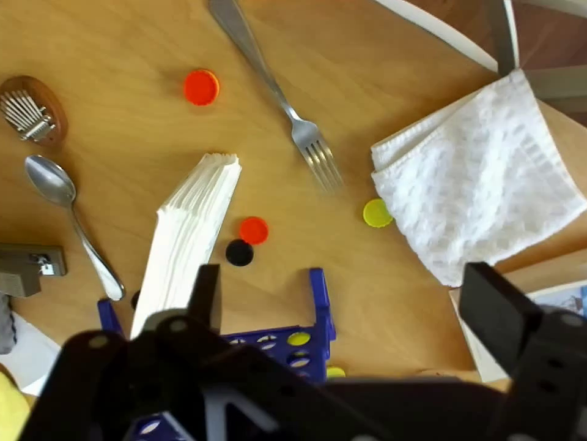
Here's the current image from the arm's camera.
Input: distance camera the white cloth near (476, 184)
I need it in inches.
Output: 16.9 inches
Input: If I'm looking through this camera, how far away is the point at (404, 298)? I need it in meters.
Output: 0.521 meters
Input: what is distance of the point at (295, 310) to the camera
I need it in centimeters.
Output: 53.7 centimeters
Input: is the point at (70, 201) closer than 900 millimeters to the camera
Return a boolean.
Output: True
